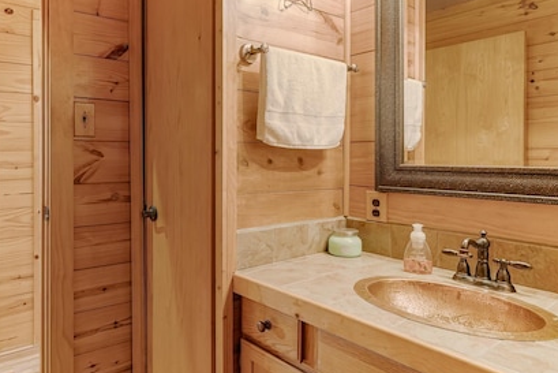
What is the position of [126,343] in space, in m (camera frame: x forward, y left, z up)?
(1.86, 0.70, -0.71)

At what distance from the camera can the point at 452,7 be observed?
145cm

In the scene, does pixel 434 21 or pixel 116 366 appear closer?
pixel 434 21

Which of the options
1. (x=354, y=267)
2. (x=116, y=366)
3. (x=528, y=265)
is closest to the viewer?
(x=528, y=265)

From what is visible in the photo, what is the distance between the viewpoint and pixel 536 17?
1279 mm

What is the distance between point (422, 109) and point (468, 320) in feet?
2.29

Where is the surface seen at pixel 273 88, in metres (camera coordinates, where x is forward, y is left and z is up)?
(1.34, 0.02, 0.33)

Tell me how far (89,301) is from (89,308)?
1.1 inches

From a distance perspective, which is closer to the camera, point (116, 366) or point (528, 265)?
point (528, 265)

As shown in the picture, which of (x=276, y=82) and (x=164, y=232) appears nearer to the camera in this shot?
(x=276, y=82)

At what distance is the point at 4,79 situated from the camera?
222 centimetres

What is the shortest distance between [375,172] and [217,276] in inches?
28.4

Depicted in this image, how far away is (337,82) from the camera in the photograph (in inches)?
60.0

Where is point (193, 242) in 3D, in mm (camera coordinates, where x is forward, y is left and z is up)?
(1470, 315, -198)

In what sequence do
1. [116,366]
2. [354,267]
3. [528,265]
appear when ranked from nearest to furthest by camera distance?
[528,265]
[354,267]
[116,366]

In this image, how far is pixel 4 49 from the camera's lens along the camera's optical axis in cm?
220

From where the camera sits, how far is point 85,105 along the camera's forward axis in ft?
5.32

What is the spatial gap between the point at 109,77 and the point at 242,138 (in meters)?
0.76

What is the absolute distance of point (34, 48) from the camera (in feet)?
7.59

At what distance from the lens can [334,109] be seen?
1532mm

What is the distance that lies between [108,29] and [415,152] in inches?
53.4

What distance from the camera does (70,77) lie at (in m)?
1.56

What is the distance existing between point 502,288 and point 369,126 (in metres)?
0.70
